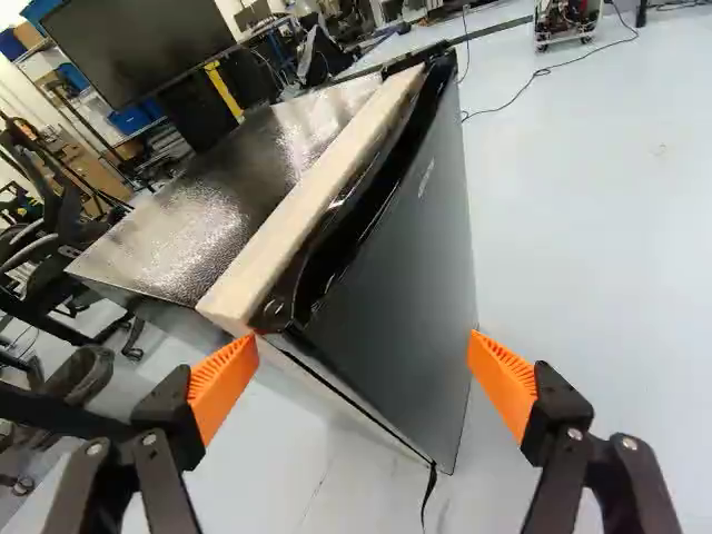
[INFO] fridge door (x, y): column 405, row 261
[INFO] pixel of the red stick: No red stick in view.
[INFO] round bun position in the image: No round bun in view.
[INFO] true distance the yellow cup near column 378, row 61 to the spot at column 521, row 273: Not in the image.
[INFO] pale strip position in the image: column 322, row 195
